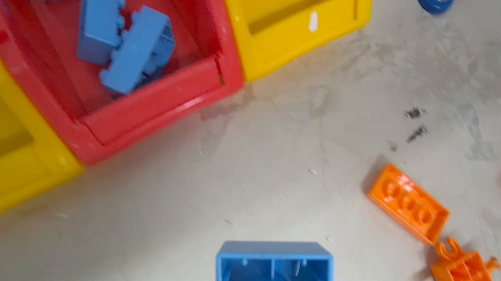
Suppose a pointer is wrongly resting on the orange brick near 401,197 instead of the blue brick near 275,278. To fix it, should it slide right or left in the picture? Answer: left
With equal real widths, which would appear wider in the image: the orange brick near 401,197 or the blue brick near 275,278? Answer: the blue brick
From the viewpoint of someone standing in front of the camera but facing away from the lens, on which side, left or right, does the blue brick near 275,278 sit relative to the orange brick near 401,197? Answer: left
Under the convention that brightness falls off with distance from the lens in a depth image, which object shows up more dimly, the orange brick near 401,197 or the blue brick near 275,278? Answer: the orange brick
